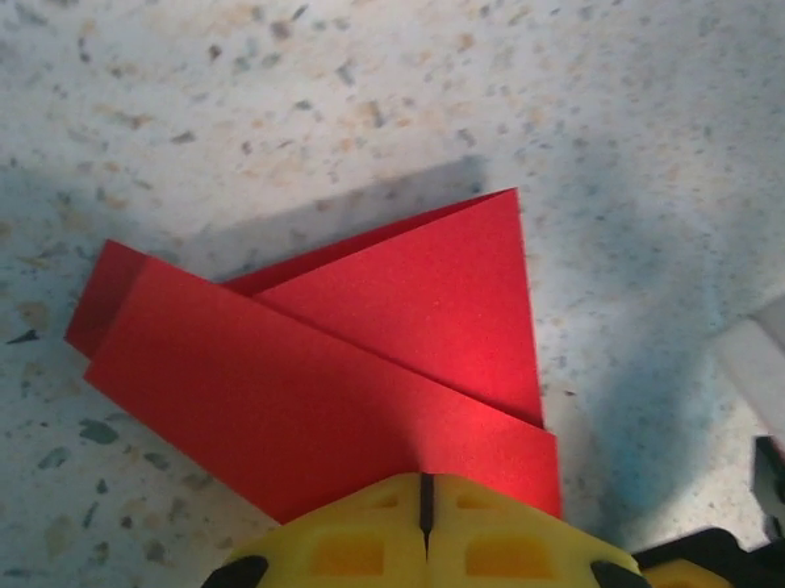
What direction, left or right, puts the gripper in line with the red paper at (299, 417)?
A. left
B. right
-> A
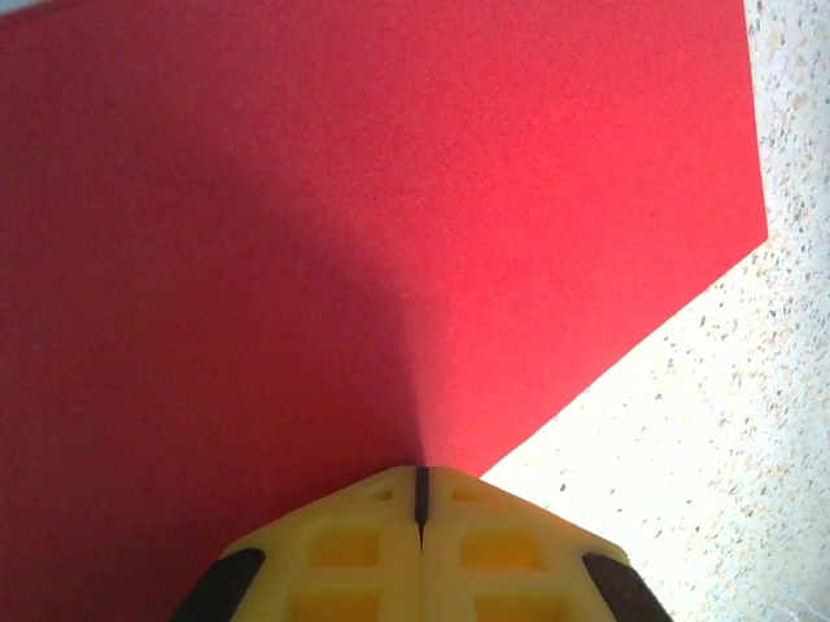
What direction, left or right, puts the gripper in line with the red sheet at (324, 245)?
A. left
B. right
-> A
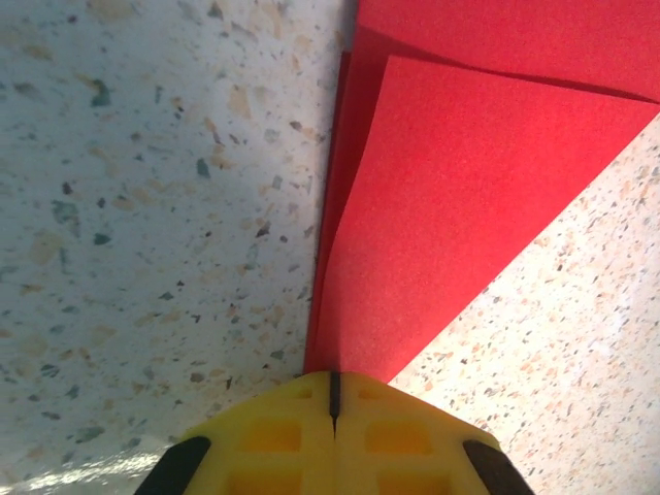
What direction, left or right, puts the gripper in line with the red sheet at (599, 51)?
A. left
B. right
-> B
